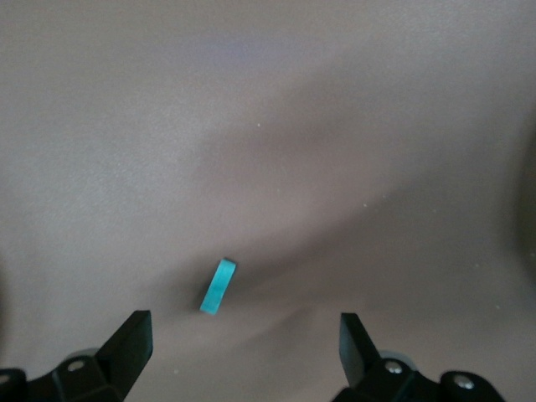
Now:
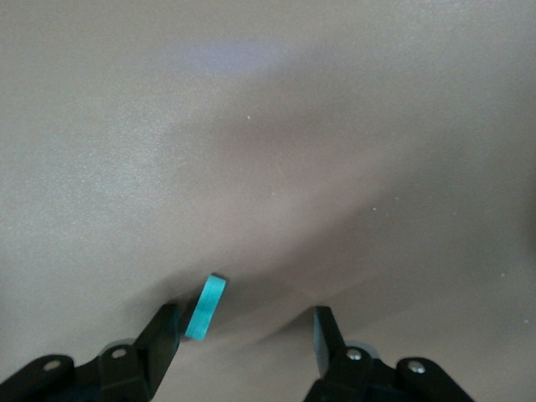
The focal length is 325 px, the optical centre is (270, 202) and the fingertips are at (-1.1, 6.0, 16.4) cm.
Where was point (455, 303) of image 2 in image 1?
[436, 290]
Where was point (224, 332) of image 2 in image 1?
[234, 309]
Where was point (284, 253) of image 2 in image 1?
[287, 241]
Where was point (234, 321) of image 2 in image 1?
[243, 298]
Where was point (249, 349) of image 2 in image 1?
[255, 323]
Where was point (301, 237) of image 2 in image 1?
[302, 228]
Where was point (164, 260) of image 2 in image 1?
[183, 245]
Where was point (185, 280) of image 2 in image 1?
[201, 263]
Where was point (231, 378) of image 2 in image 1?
[240, 348]
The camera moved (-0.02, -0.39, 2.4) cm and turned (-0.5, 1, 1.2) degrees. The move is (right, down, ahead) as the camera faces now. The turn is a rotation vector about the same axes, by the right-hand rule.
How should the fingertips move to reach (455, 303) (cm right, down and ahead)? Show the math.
In image 1: (436, 290)
Lens distortion: small
Corrected for the turn = (436, 290) rotated by (0.5, -1, -1.2) degrees = (430, 283)
Shift in x = 430 - 455 = -25 px
Pixels from centre = 430 - 270 = 160 px
Depth = (focal length * move right - pixels from centre * move ahead) / shift = (325 * (-0.02) - 160 * 2.4) / (-25) = (-6.5 - 384) / (-25) = -390.5 / (-25) = 15.6 cm
Right of the camera = (x - centre x) * depth / focal length = (455 - 270) * 15.6 / 325 = 8.9 cm
Down from the camera = (y - centre y) * depth / focal length = (303 - 202) * 15.6 / 325 = 4.8 cm
From the fingertips = (right, down, depth) - fingertips = (8.9, 4.8, 15.6) - (-1.1, 6.0, 16.4) = (10.0, -1.2, -0.8) cm
Is that point where the fingertips would close? no
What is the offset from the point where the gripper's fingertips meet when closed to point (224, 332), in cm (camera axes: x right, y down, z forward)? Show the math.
In image 1: (234, 309)
Lens distortion: small
Corrected for the turn = (234, 309) rotated by (0.5, -1, -1.2) degrees = (231, 307)
Shift in y = 307 - 332 = -25 px
Pixels from centre = 307 - 202 = 105 px
Depth = (focal length * move down - pixels from centre * move ahead) / shift = (325 * (-0.39) - 105 * 2.4) / (-25) = (-126.75 - 252) / (-25) = -378.75 / (-25) = 15.2 cm
Right of the camera = (x - centre x) * depth / focal length = (224 - 270) * 15.2 / 325 = -2.2 cm
Down from the camera = (y - centre y) * depth / focal length = (332 - 202) * 15.2 / 325 = 6.1 cm
From the fingertips = (right, down, depth) - fingertips = (-2.2, 6.1, 15.2) - (-1.1, 6.0, 16.4) = (-1.1, 0.1, -1.2) cm
Is that point where the fingertips would close? yes
